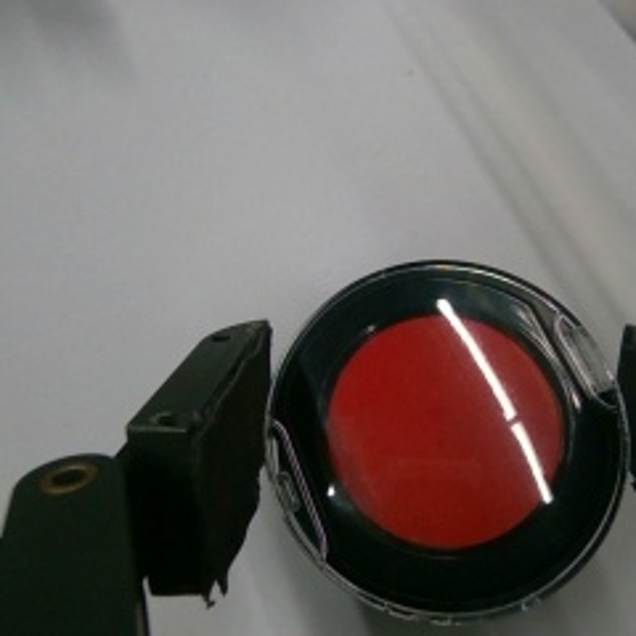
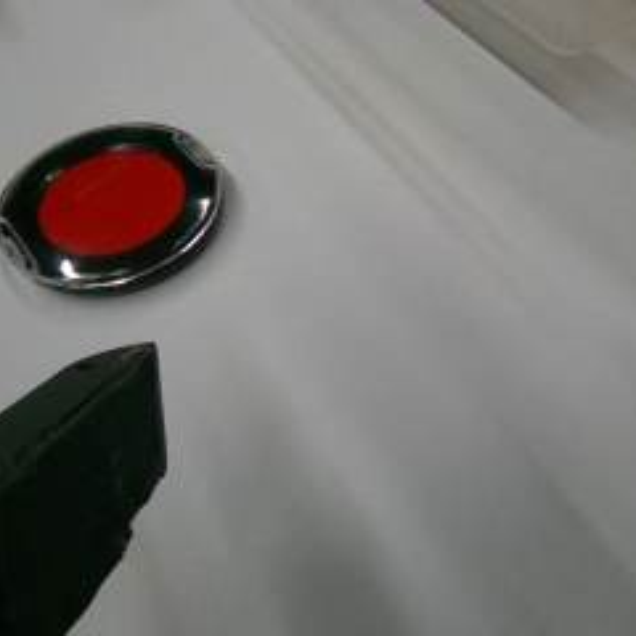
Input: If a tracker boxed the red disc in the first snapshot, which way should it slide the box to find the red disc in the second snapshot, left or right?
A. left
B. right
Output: A
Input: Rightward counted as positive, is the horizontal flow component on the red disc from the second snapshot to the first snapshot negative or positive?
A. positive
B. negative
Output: A
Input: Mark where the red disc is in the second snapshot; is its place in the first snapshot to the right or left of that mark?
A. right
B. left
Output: A
